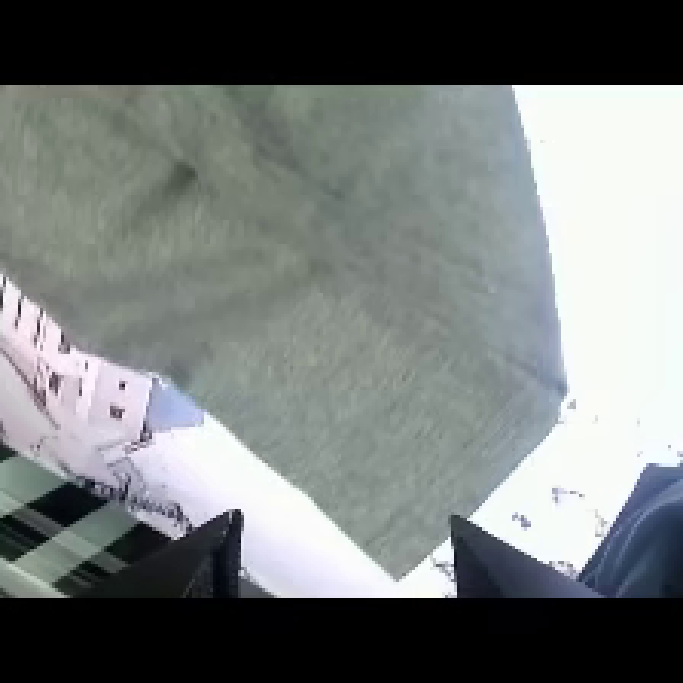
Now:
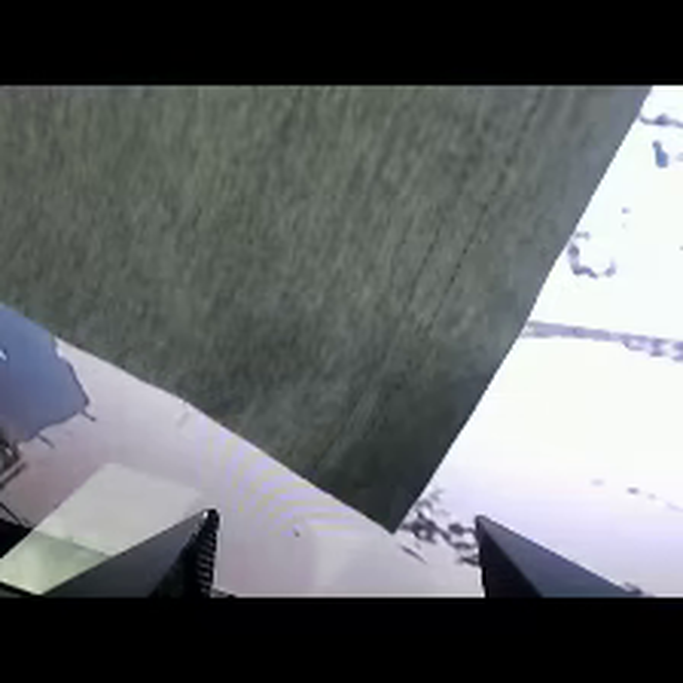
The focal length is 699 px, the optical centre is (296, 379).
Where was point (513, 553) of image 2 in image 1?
on the gripper
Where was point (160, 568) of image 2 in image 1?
on the gripper
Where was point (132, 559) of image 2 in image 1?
on the gripper
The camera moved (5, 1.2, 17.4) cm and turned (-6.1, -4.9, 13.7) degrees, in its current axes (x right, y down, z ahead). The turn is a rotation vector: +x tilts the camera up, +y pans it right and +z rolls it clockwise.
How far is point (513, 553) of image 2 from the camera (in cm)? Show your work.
Match in image 1: it moves with the camera, so can't triangulate
Depth by eye ≈ 16.2 cm
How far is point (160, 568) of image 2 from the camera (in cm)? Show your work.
Match in image 1: it moves with the camera, so can't triangulate
Depth by eye ≈ 15.3 cm
